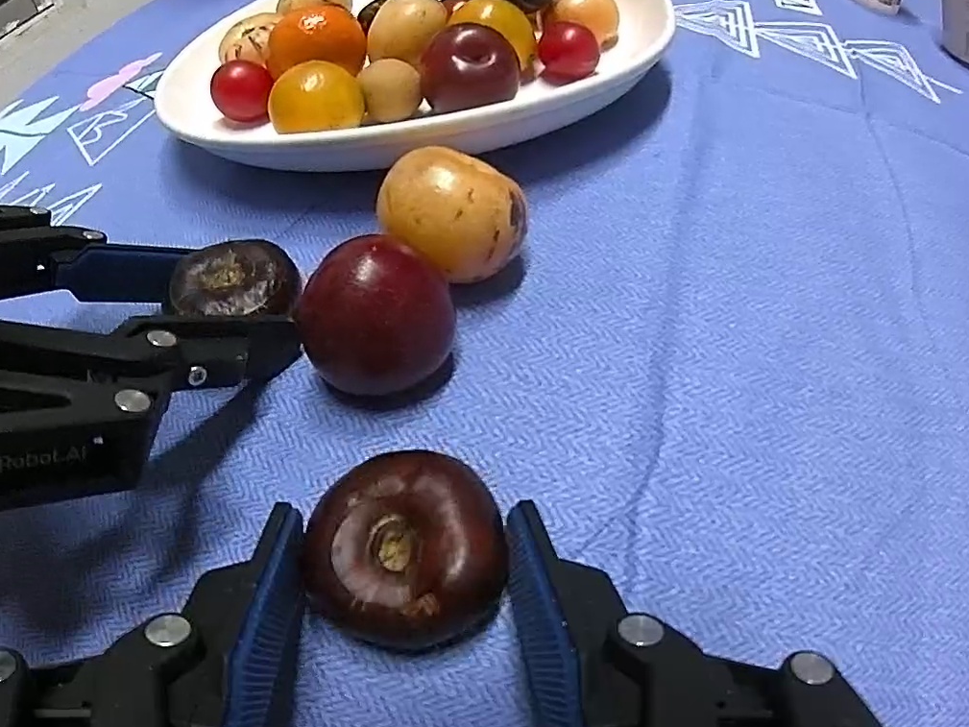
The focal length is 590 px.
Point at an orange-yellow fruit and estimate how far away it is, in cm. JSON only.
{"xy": [446, 203], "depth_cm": 15.0}
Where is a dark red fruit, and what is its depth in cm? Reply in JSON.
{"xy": [472, 68], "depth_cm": 19.3}
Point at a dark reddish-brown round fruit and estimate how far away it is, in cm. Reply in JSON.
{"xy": [402, 563], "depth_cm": 10.8}
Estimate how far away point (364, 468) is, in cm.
12.0
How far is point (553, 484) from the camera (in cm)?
13.3
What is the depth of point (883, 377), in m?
0.126
